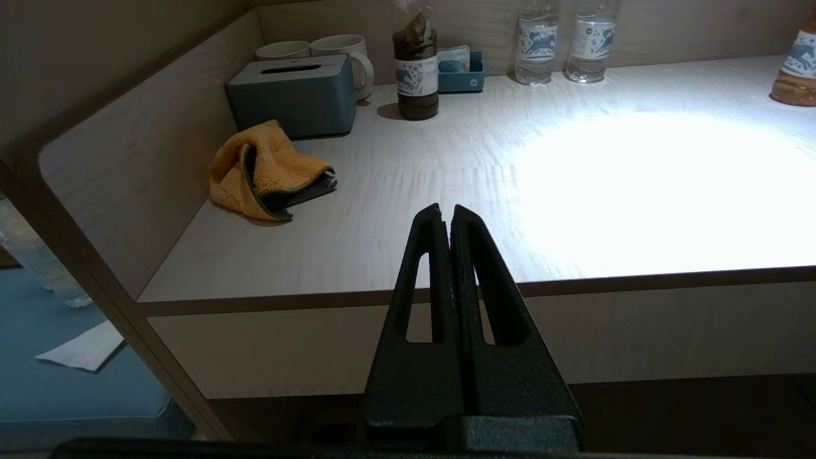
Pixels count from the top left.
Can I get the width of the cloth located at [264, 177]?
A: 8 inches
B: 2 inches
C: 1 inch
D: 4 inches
D

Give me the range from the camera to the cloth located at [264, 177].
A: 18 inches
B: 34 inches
A

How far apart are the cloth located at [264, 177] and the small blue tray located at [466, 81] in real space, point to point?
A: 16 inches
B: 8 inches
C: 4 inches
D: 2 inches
A

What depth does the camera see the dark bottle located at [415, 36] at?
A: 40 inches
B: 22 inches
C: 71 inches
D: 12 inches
B

